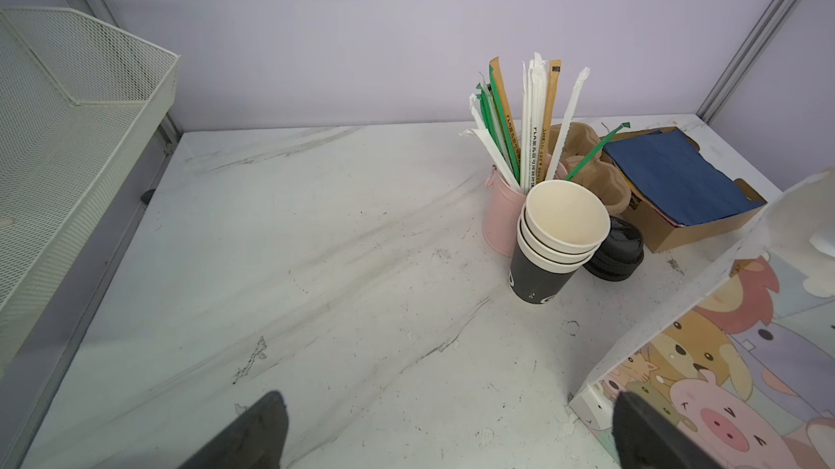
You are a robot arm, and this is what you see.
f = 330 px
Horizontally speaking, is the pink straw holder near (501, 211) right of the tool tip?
Yes

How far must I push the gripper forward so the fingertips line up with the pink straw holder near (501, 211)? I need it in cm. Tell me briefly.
32.7 cm in the pointing direction.

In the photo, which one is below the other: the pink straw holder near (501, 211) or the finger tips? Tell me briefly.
The finger tips appear below the pink straw holder near (501, 211) in the photo.

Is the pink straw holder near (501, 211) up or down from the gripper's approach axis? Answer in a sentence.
Shift down.

